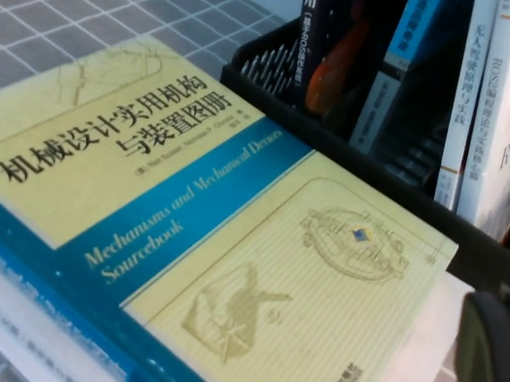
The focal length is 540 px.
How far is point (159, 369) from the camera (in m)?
0.238
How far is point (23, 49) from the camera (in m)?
0.461
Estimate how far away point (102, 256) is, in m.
0.268
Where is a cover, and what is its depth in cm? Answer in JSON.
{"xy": [233, 257], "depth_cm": 28.9}
